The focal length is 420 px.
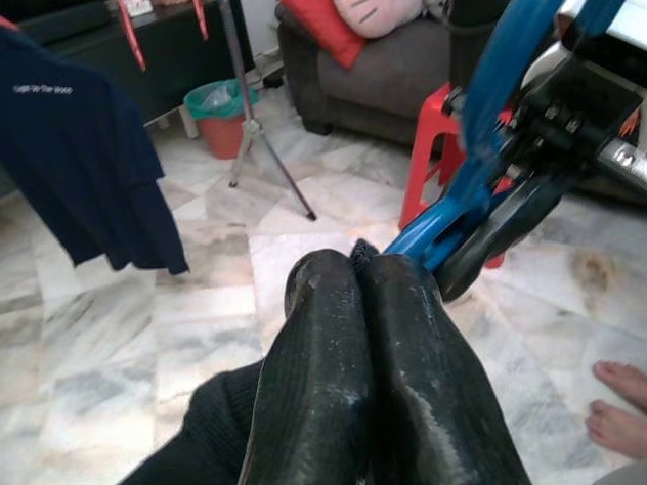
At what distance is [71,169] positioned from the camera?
3.112ft

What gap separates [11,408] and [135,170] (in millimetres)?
694

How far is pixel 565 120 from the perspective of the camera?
16.5 cm

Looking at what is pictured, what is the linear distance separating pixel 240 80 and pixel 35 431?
42.78 inches

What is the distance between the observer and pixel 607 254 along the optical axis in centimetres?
119.0

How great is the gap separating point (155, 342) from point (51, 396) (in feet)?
0.894

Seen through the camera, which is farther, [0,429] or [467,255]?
[0,429]

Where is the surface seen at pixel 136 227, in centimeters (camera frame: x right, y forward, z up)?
(-48.9, 108.8, 4.0)

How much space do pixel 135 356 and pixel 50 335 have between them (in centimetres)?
30.4

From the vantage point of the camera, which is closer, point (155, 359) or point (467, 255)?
point (467, 255)

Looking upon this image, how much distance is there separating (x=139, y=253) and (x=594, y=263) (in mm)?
1280

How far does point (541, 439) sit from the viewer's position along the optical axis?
0.875m

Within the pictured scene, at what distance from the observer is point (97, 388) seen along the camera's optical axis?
3.491ft

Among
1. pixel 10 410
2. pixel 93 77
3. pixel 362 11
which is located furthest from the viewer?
pixel 362 11

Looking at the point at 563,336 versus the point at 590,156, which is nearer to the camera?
the point at 590,156

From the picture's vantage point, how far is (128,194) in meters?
0.996

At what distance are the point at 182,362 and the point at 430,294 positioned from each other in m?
1.129

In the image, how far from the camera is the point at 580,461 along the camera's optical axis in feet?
2.766

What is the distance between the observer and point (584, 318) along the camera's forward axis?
1.053 metres

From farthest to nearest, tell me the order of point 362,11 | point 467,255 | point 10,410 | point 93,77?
point 362,11
point 10,410
point 93,77
point 467,255

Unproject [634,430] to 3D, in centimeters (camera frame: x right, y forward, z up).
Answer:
(62.4, 82.7, -37.7)

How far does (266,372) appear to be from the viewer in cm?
6.3

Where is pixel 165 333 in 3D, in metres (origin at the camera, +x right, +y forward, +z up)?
(-0.441, 1.162, -0.253)
